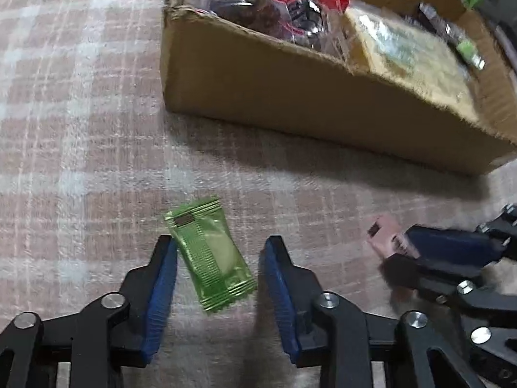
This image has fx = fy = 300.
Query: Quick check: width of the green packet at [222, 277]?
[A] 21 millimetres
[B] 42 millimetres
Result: [A]
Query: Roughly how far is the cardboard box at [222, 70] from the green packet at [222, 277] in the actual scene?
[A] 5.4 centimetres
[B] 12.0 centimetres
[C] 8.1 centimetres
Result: [C]
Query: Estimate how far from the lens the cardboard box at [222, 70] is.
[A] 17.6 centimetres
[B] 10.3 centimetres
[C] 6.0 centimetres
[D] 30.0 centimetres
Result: [B]
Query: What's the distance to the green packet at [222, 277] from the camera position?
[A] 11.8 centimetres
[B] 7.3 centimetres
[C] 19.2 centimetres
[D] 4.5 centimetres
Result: [A]
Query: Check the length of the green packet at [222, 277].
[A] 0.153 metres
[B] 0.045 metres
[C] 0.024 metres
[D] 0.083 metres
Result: [B]
